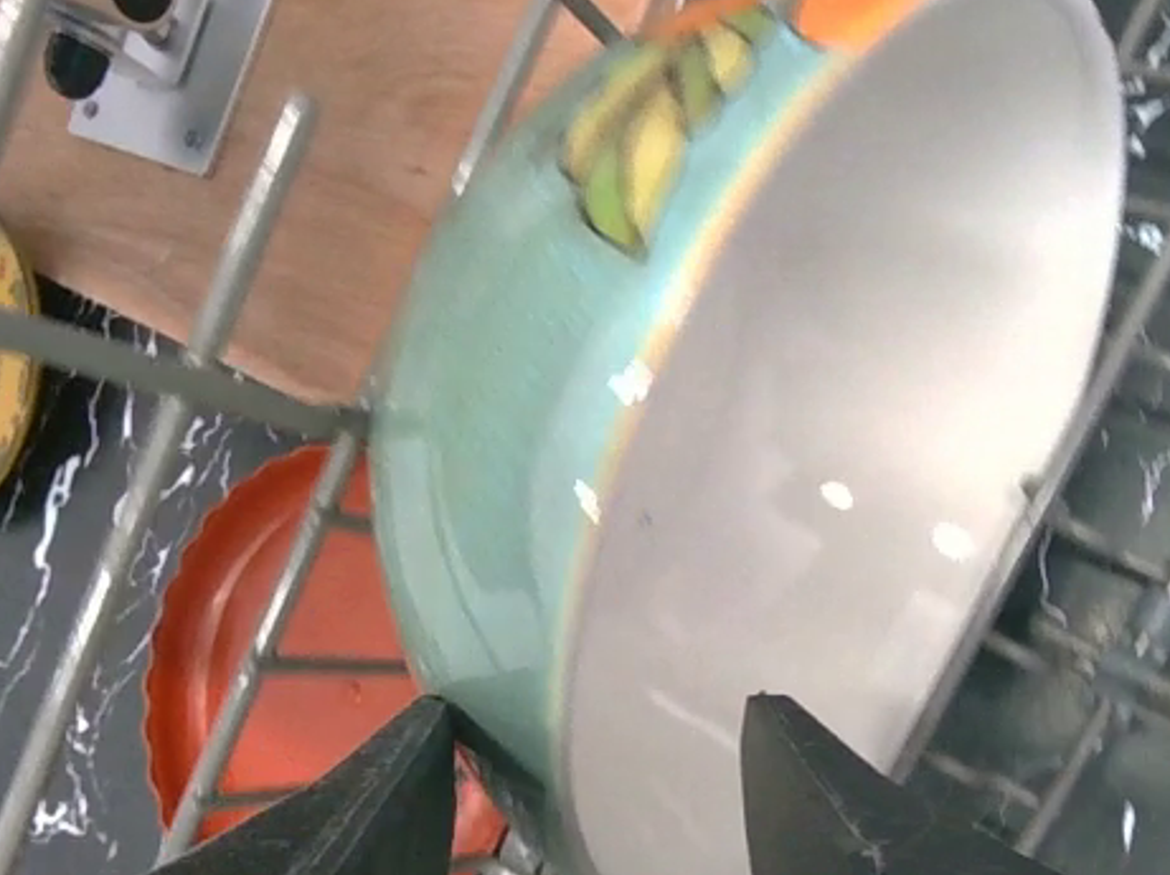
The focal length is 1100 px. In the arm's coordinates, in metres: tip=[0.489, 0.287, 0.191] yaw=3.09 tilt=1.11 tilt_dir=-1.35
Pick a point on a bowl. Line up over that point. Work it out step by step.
Bowl: at (744, 333)
Where the gripper would land: (602, 720)
Gap right in the image: about 0.002 m
Gap up in the image: about 0.073 m
Image right, in the arm's axes = (cos(yaw), sin(yaw)) = (cos(3.09), sin(3.09)) = (-0.999, 0.052)
Image up, in the arm's axes = (-sin(yaw), cos(yaw)) = (-0.052, -0.999)
Move = gap right * image right + gap up * image up = 0.002 * (-0.999, 0.052) + 0.073 * (-0.052, -0.999) = (-0.006, -0.073) m
Target = tip + move = (0.489, 0.287) + (-0.006, -0.073) = (0.483, 0.214) m
Length of the move = sqrt((-0.006)^2 + (-0.073)^2) = 0.073 m
Already lined up (within 0.02 m)? 0.073 >= 0.02, so no
